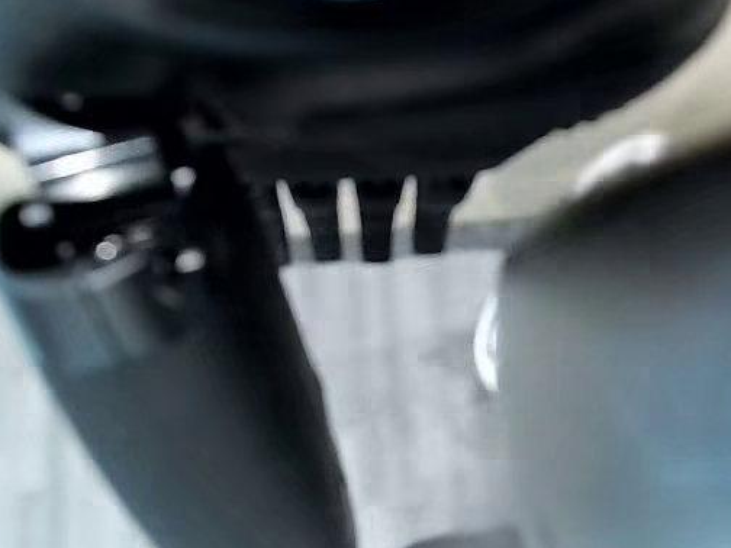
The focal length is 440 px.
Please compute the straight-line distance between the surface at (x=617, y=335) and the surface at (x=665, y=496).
2.3in
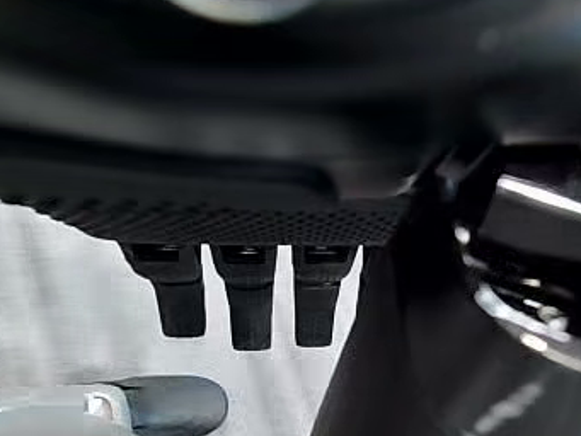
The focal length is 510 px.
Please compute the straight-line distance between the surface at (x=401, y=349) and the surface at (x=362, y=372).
0.4in
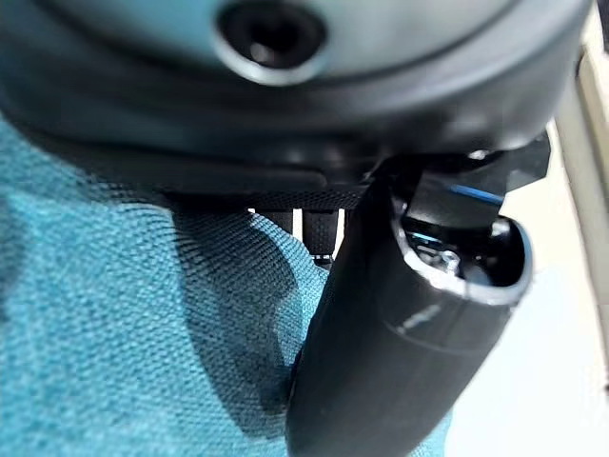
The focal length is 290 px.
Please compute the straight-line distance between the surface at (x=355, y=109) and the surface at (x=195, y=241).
2.0in
